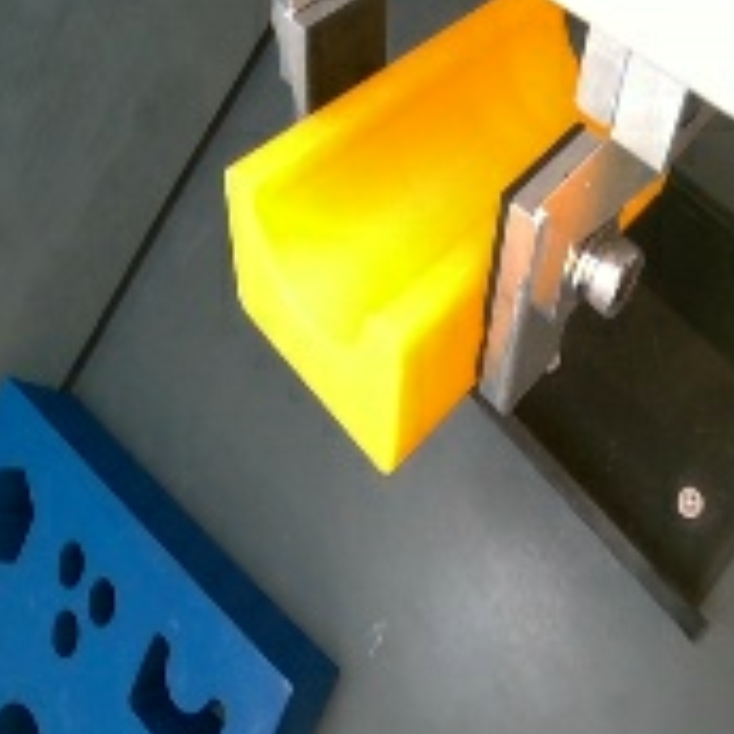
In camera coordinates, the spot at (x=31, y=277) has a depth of 40 cm.
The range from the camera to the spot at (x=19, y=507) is 40 cm.
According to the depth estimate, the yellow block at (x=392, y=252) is 14 cm from the camera.
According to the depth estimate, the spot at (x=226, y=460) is 38 cm from the camera.
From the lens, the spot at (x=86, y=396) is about 43 cm away.
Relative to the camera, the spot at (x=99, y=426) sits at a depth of 41 cm.
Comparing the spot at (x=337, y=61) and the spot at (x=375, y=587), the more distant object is the spot at (x=375, y=587).
